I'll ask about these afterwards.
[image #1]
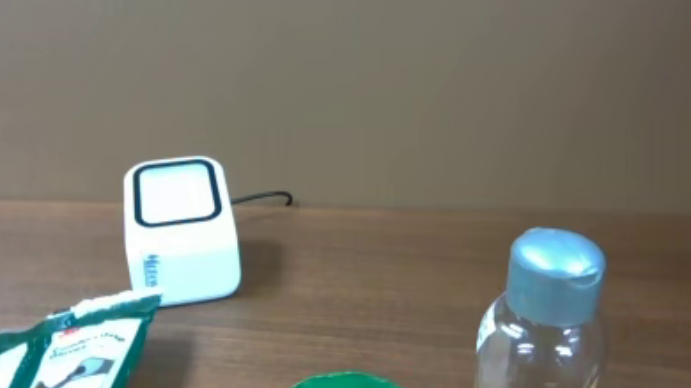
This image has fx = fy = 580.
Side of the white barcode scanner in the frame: left.
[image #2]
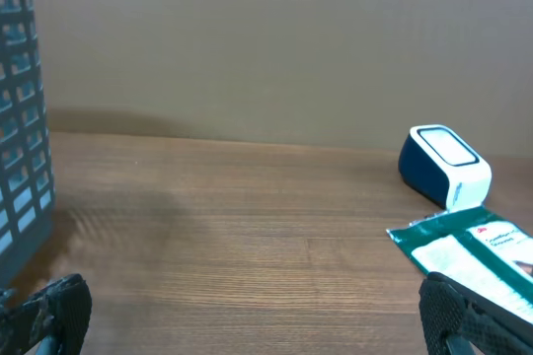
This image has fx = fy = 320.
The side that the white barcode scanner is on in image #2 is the right.
